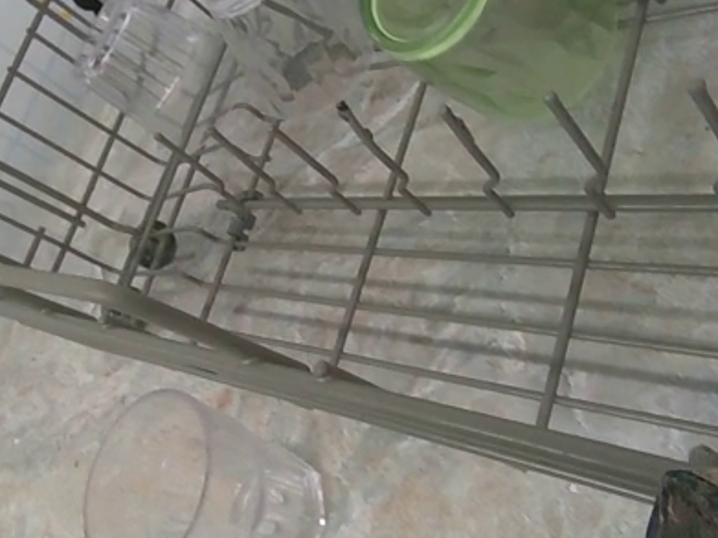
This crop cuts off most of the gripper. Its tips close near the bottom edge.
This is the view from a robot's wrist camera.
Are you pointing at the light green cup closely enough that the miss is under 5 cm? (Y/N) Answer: N
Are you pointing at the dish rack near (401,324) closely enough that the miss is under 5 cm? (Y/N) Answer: N
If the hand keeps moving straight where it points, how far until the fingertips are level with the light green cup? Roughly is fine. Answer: About 21 cm
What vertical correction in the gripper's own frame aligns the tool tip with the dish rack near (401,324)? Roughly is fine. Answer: 12 cm down
